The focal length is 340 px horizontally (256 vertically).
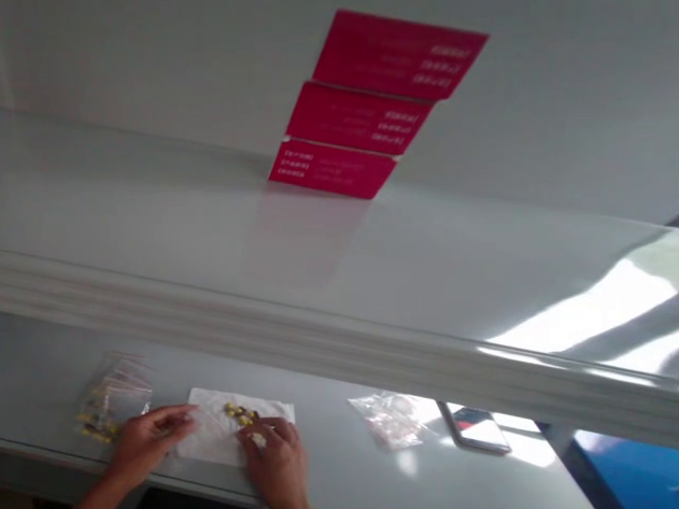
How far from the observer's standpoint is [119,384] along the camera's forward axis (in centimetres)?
42.1

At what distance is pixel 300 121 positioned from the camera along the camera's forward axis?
1.100 ft

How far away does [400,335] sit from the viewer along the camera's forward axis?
17.3cm

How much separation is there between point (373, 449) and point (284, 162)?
0.554 m

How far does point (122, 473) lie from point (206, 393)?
210mm

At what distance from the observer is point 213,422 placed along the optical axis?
43.9cm

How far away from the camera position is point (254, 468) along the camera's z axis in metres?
0.381

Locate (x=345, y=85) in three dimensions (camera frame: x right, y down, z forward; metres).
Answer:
(-0.004, -0.167, 0.317)

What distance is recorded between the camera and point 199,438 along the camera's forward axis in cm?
40.5

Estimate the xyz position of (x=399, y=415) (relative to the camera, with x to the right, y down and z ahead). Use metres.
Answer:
(0.101, 0.361, 0.600)

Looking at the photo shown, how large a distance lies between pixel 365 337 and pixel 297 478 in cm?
37.7

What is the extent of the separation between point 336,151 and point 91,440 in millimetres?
539

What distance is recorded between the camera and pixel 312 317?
161 millimetres

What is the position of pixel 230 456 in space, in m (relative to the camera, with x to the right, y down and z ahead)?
(-0.134, 0.370, 0.403)

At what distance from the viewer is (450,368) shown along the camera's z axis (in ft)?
0.605

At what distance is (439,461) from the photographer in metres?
0.558

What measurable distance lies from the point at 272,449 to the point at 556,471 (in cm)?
49.6

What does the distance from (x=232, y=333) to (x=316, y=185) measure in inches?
9.92
